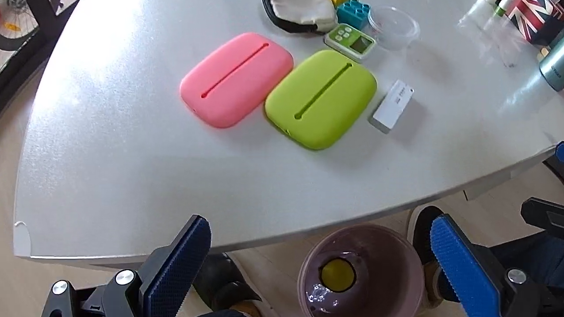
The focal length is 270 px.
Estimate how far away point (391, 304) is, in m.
0.448
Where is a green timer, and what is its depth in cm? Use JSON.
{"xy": [346, 39], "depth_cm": 26.4}
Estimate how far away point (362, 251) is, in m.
0.566
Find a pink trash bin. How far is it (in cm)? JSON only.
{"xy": [383, 300], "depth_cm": 48.5}
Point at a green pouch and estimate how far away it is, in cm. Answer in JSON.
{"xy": [319, 101], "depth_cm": 21.2}
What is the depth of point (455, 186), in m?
0.219
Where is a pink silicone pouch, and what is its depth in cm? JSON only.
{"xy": [233, 81], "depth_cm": 20.8}
